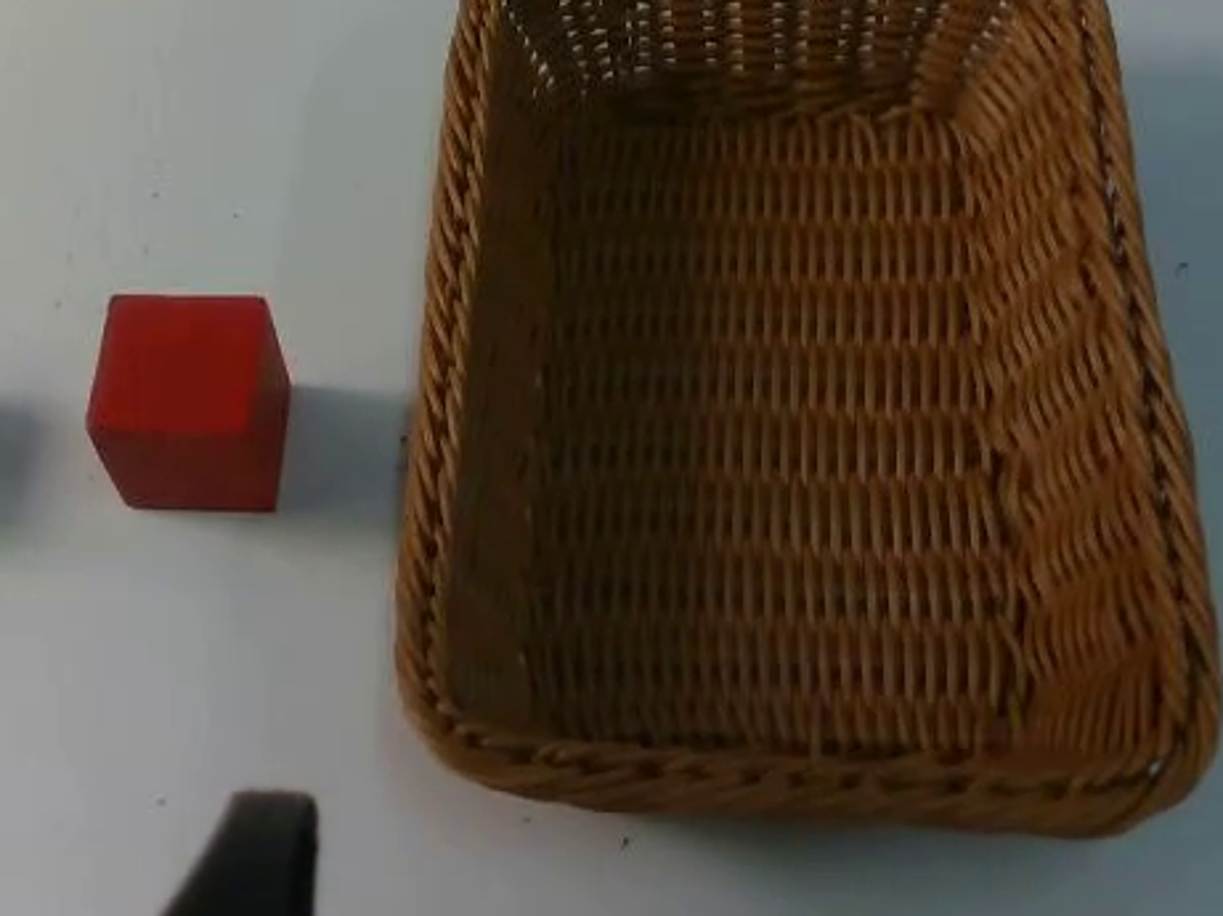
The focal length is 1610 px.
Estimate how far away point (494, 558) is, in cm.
46.6
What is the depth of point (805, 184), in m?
0.55
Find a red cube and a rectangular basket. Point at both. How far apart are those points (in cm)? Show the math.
Red cube: at (189, 404), depth ≈ 47.5 cm
Rectangular basket: at (449, 460), depth ≈ 44.4 cm
Offset across the image ≈ 7.7 cm
Depth offset = 47.5 - 44.4 = 3.1 cm
Total distance = √(offset across the image² + depth offset²) = √(7.7² + 3.1²) = 8.3 cm
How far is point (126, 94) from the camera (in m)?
0.61
